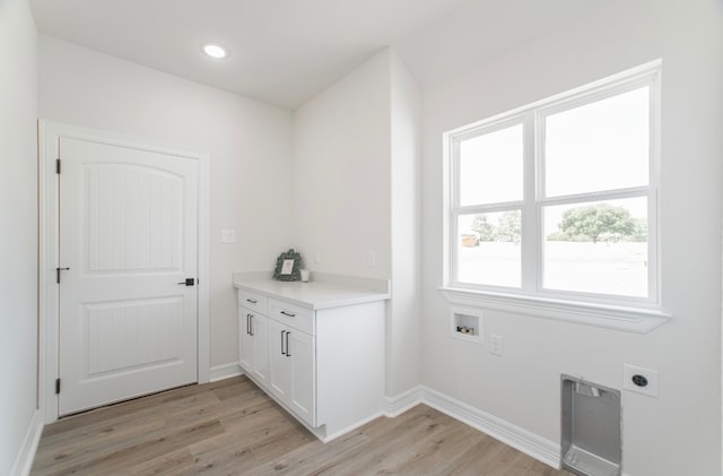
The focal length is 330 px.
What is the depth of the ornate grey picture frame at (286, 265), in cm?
325.7
